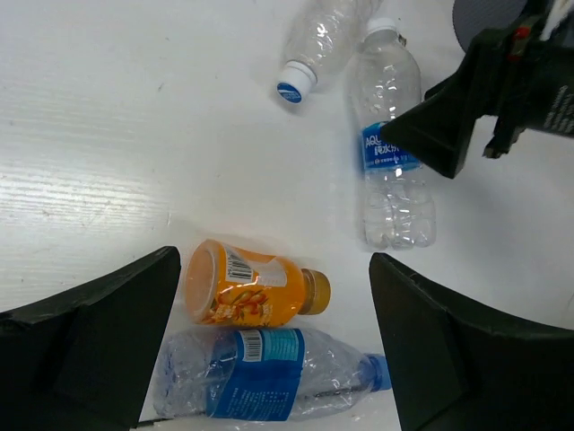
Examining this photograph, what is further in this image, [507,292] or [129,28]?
[507,292]

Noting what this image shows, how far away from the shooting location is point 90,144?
0.884ft

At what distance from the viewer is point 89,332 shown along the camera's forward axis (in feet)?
0.276

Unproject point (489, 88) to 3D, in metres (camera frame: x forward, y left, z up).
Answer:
(0.221, -0.128, 0.082)

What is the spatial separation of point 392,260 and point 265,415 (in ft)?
0.704

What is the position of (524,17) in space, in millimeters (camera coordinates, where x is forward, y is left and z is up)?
(228, -155, 131)

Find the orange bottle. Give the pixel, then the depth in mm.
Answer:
(256, 292), 249 mm

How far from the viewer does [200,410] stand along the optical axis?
266 millimetres

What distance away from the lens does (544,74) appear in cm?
22.9

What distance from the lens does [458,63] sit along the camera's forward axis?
1.447ft

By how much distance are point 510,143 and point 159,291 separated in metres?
0.263

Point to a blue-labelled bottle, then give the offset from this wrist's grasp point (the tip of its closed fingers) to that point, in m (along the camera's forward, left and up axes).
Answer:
(269,386), offset (0.122, 0.008, -0.113)

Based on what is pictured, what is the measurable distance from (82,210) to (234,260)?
4.89 inches

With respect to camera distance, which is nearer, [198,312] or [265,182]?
[198,312]

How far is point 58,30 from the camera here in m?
0.265

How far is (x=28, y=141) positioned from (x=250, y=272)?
18.8 centimetres

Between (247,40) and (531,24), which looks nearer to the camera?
(531,24)

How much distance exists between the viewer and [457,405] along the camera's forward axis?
0.239 feet

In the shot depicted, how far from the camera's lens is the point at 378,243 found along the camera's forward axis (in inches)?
14.47
